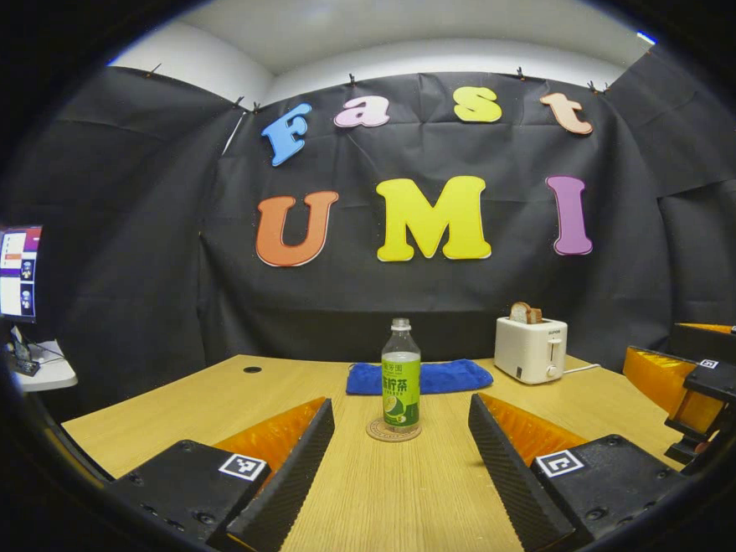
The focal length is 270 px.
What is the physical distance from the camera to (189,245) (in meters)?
0.787

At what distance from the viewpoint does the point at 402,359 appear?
0.350 metres

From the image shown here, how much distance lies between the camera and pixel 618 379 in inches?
14.62

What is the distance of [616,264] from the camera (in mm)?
589

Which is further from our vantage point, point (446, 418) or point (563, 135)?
point (563, 135)

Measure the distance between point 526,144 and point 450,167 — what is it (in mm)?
316

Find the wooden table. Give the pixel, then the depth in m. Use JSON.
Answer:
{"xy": [215, 395], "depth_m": 0.442}

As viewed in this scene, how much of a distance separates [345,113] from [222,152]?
1.818 feet

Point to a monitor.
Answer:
(16, 271)

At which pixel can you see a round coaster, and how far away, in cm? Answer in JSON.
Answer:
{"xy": [388, 435], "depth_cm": 33.2}

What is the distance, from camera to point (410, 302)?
732mm

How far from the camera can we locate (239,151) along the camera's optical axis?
3.141 feet

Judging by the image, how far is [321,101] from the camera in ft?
3.141

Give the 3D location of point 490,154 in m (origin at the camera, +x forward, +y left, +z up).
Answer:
(0.745, -0.393, 0.473)

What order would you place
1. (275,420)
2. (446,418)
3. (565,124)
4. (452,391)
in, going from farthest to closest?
1. (565,124)
2. (452,391)
3. (446,418)
4. (275,420)

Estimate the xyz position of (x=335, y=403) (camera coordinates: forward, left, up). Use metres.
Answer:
(0.462, 0.069, -0.277)

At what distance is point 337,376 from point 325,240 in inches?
17.90

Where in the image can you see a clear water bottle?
(399,373)

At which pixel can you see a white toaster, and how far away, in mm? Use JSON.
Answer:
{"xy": [529, 350], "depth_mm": 471}

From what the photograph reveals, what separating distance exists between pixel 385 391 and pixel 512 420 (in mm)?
286

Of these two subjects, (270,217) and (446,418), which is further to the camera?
(270,217)

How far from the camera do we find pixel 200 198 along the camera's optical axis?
2.743 ft
